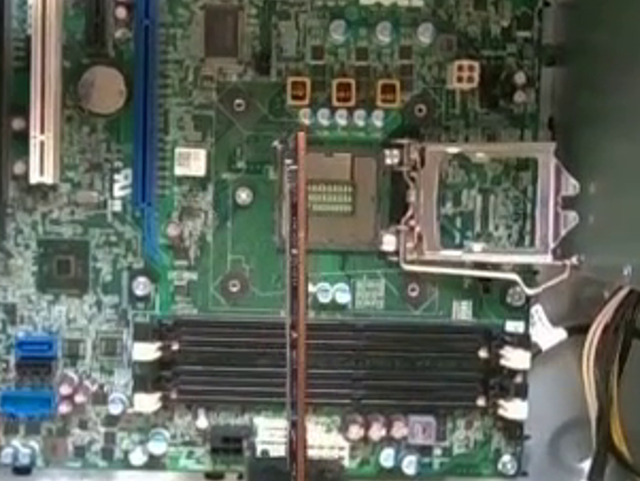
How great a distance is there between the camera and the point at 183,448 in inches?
14.00

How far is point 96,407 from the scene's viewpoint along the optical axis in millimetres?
350

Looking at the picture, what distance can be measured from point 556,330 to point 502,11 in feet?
0.445

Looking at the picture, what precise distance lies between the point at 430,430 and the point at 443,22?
16.9cm

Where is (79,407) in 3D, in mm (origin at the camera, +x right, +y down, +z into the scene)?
(-102, 71, 349)

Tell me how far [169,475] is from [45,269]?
106 millimetres

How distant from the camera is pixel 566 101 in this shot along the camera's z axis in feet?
1.158

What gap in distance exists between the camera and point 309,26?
1.135 ft

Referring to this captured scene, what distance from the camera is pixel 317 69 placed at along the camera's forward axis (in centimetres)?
34.7

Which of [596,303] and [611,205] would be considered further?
[596,303]

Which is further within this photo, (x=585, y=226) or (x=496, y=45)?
(x=496, y=45)

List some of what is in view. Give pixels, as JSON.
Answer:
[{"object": "thin strip", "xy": [298, 324]}]

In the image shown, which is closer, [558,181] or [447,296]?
[558,181]

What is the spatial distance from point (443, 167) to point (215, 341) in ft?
0.390

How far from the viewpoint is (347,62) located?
348mm

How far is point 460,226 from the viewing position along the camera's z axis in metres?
0.357

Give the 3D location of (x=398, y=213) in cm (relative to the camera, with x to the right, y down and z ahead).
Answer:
(3.2, -1.1, 35.4)

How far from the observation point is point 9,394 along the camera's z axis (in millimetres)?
340
